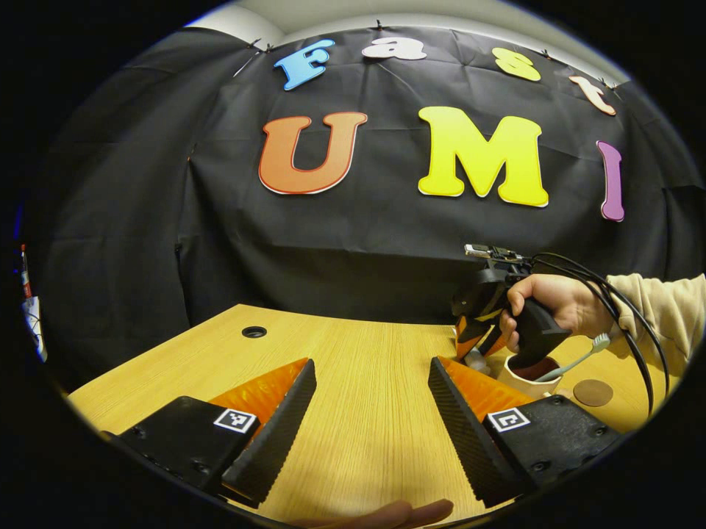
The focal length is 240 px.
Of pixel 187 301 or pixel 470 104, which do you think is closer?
pixel 470 104

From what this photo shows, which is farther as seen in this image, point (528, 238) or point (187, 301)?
point (187, 301)

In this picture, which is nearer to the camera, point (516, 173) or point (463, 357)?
point (463, 357)

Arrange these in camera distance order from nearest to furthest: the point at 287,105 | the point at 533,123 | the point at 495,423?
the point at 495,423 < the point at 533,123 < the point at 287,105

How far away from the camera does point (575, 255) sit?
41.5 centimetres

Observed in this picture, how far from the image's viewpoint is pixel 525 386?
0.482 ft

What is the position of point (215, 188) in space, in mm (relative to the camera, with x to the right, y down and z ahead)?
(-390, -242, 549)

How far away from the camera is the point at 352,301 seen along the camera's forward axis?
0.56 metres

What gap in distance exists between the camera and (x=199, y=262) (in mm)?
575

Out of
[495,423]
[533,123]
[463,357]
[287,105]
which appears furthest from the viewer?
[287,105]

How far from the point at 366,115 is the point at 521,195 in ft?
1.50

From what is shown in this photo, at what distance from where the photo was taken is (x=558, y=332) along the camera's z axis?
0.478 ft

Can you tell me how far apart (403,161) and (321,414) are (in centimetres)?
57.4

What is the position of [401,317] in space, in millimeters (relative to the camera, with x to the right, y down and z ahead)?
(117, 147, 545)

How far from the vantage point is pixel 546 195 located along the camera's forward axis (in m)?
0.41

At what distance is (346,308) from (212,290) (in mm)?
398

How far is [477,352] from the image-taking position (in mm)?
310

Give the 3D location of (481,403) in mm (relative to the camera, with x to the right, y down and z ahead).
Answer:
(58, 75, 79)

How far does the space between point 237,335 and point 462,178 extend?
0.61 meters

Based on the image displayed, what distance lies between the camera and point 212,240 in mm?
572

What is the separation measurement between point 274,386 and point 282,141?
64.2 centimetres

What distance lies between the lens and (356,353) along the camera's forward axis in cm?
37.2

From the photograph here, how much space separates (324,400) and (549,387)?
259 mm
